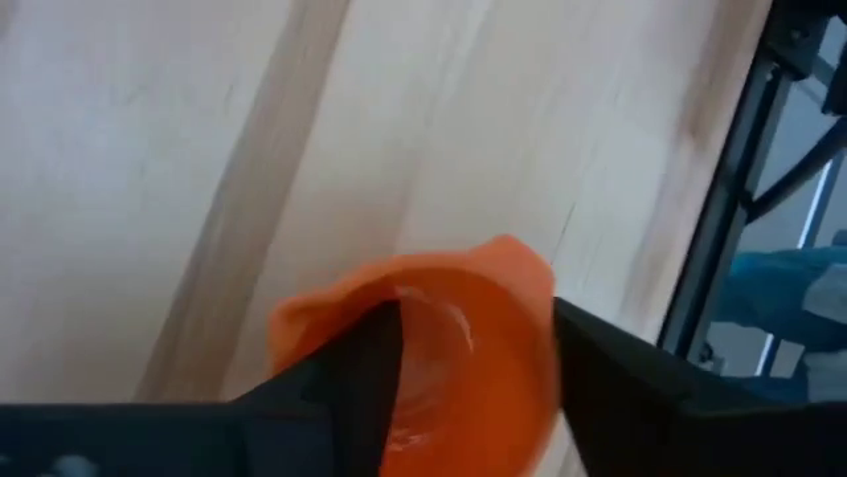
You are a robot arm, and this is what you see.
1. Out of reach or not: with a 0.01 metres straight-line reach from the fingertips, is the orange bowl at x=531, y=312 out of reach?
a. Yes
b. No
a.
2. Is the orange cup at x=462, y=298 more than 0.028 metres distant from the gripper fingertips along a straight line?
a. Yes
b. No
b.
